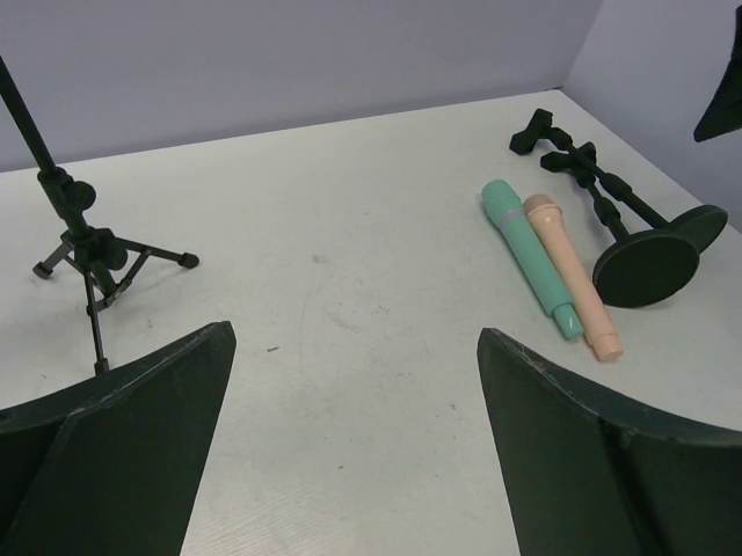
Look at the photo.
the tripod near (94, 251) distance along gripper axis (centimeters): 17.9
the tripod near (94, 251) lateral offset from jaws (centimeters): 23.1 left
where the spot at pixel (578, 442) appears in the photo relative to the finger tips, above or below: below
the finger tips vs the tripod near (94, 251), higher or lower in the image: lower
